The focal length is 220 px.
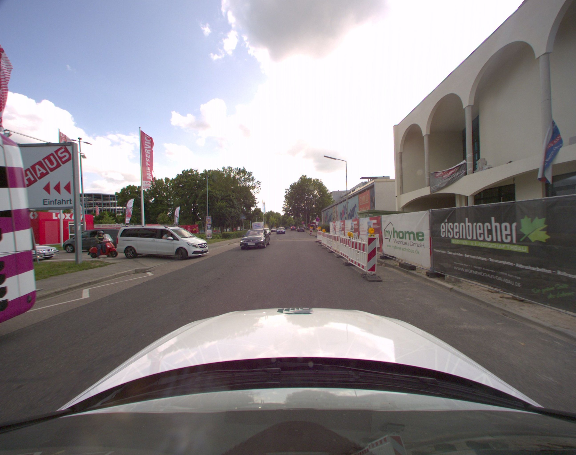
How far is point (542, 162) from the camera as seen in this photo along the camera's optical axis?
31.5 ft

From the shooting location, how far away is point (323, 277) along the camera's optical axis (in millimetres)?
6586

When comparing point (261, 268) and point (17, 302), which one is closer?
point (17, 302)

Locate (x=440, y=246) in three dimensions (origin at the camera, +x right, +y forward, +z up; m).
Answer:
(4.15, 6.02, -0.57)

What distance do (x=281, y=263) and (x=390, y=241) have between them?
4729 millimetres

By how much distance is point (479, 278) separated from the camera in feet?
16.0

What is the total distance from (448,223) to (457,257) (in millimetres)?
895

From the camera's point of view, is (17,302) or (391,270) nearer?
(17,302)

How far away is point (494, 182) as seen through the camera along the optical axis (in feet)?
39.6

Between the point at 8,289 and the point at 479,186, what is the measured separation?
61.4 feet

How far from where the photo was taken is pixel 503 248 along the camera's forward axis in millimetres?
4271

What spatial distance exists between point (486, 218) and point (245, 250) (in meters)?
13.2

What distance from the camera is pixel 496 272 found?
175 inches

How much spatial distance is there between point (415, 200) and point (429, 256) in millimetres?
18224

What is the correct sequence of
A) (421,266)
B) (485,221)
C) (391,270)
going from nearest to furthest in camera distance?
(485,221), (421,266), (391,270)

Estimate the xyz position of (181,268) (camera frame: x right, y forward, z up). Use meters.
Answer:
(-4.74, 9.26, -1.78)

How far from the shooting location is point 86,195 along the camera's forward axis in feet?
73.4

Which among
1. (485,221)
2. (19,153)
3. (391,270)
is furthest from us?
(391,270)

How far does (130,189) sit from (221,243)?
72.3 metres

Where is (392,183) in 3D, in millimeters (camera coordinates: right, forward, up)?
(13082, 28004, 5466)

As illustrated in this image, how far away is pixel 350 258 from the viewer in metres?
8.61

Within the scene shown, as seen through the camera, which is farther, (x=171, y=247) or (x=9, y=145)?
(x=171, y=247)

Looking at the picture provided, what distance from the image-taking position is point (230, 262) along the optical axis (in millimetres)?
9846
